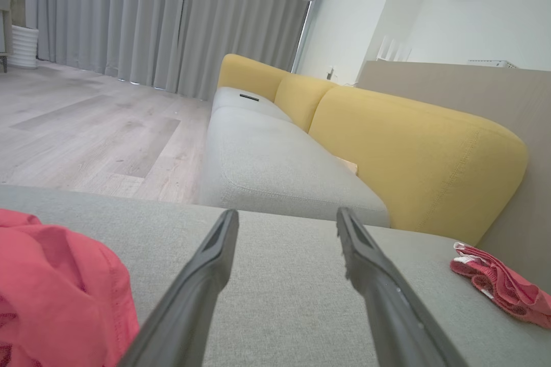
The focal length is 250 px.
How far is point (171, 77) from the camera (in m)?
3.219
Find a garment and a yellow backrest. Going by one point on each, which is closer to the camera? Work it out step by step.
Garment: pixel (518, 296), depth ≈ 35.7 cm
Yellow backrest: pixel (441, 159), depth ≈ 72.1 cm
Comparison: 35.7 < 72.1
Closer to the camera: garment
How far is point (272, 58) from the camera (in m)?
3.410
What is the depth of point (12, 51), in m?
2.104
